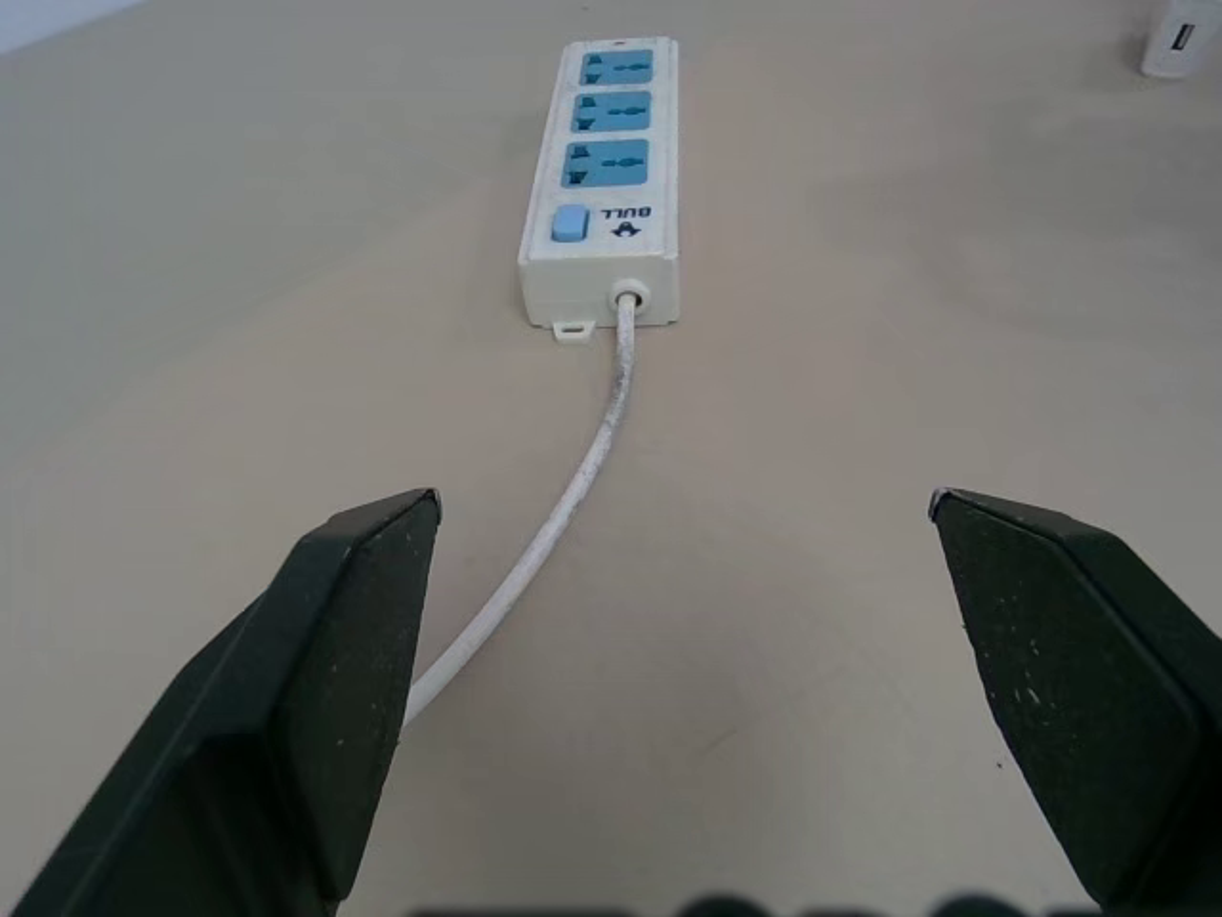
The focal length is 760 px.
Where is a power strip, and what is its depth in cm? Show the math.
Pixel: (606, 182)
Edge pixels: (532, 189), (676, 188)
Span in pixels = √((676 - 532)² + (189 - 188)²) = 144 px
True span ≈ 5.0 cm
Depth = focal length × true span / span in pixels = 760 × 5.0 / 144 = 26.4 cm
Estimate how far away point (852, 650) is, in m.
0.188
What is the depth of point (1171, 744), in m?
0.060
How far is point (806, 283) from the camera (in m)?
0.273
